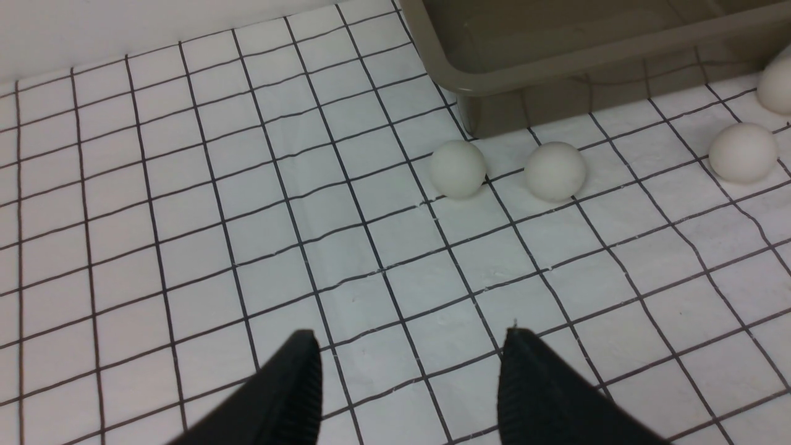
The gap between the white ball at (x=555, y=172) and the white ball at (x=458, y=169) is 2.7 cm.
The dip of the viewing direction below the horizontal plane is 58 degrees.
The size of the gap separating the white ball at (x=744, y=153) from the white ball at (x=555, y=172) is 9.4 cm.
